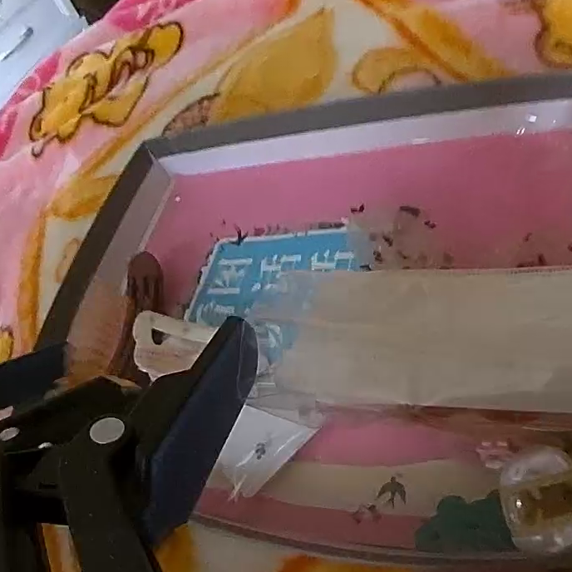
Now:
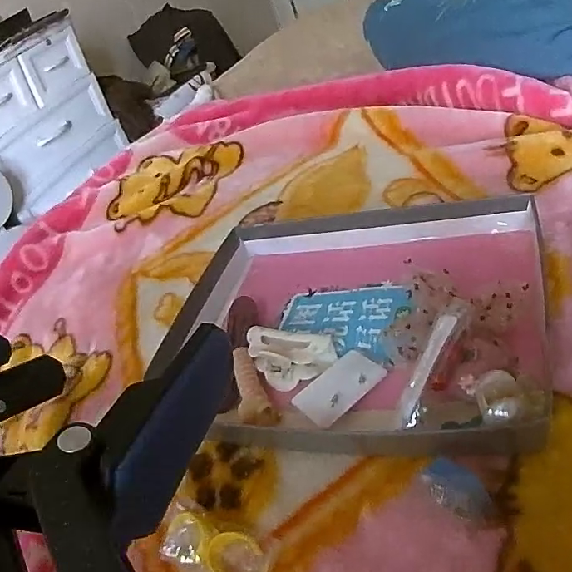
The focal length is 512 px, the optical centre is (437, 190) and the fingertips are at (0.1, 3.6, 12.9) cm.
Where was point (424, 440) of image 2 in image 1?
[409, 558]
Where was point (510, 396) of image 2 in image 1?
[566, 511]
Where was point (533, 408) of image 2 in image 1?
out of view
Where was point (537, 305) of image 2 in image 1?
out of view
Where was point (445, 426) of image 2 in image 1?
[442, 509]
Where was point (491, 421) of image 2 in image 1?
[531, 549]
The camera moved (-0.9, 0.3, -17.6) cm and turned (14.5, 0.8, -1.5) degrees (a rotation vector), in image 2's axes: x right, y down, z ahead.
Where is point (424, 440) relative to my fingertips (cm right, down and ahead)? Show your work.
Same point in image 1: (409, 558)
Lens distortion: too large to triangulate
Depth by eye ≈ 27.7 cm
Right of the camera ≈ -0.7 cm
Down from the camera ≈ 14.7 cm
From the fingertips = (right, down, depth) - fingertips = (-0.7, 14.7, 27.7) - (0.1, 3.6, 12.9) = (-0.8, 11.1, 14.8) cm
Between the fingers? no
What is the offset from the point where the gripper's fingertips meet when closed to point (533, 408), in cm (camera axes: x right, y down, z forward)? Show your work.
Same point in image 1: out of view, so can't triangulate
Depth by eye ≈ 27.3 cm
Right of the camera ≈ 5.6 cm
Down from the camera ≈ 12.6 cm
From the fingertips = (right, down, depth) - fingertips = (5.6, 12.6, 27.3) - (0.1, 3.6, 12.9) = (5.5, 9.0, 14.4) cm
Between the fingers? no
